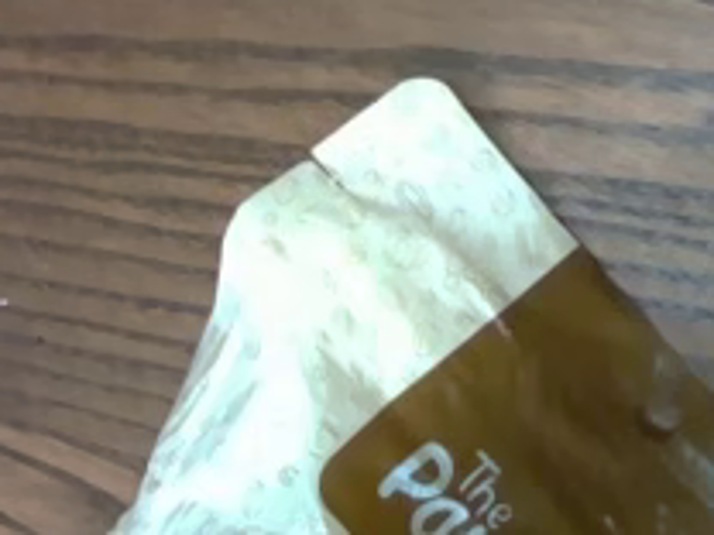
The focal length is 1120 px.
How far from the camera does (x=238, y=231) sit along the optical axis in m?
0.213

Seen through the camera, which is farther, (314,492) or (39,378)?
(39,378)

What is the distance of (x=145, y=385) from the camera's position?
24.5 cm

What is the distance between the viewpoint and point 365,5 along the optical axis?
225 millimetres

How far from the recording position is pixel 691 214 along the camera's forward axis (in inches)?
7.79

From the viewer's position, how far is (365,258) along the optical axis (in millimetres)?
202

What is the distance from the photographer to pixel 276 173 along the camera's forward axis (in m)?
0.233

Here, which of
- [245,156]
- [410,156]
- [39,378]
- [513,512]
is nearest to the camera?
[513,512]

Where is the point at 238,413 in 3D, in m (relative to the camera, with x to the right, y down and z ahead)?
(-0.019, 0.025, 0.202)

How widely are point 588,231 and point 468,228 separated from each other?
23 mm

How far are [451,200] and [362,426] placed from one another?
0.045 metres

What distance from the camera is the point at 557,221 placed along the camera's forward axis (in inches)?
8.14

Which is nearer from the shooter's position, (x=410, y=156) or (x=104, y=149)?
(x=410, y=156)

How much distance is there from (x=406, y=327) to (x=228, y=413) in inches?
1.38

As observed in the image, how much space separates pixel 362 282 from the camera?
0.200 m

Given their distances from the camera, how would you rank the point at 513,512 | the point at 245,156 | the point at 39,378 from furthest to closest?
the point at 39,378 → the point at 245,156 → the point at 513,512

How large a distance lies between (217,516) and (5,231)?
0.094 meters

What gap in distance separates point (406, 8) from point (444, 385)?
3.02 inches

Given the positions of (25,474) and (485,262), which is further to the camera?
(25,474)

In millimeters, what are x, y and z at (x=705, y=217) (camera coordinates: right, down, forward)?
(64, -9, 197)

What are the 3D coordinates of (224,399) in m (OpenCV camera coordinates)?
(-0.022, 0.024, 0.206)

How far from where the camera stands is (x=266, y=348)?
203mm

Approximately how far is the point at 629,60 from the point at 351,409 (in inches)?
3.21
